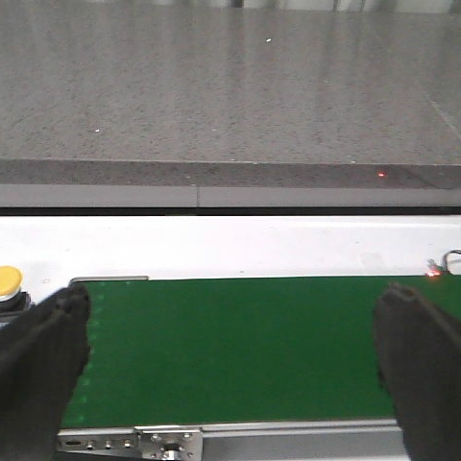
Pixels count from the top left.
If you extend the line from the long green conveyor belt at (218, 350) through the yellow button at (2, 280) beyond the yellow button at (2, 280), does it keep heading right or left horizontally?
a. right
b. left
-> b. left
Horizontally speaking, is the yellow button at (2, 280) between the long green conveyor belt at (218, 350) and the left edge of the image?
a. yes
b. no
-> a. yes
